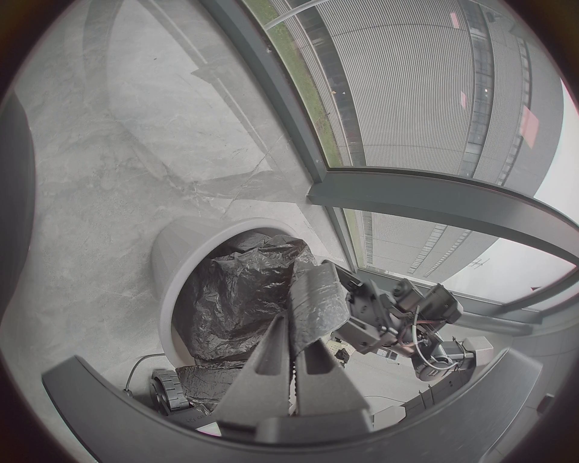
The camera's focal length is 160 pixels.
Comparing how far the spot at pixel (407,163) and the spot at pixel (191,141) are from the camera, the farther is the spot at pixel (407,163).
The spot at pixel (407,163) and the spot at pixel (191,141) sit about twenty-six inches from each other.
Of the spot at pixel (196,146) and the spot at pixel (331,174), the camera is closer to the spot at pixel (196,146).
The image puts the spot at pixel (335,152) at a depth of twenty-three inches.
The depth of the spot at pixel (384,124) is fifteen inches.
The depth of the spot at pixel (214,129) is twelve inches.
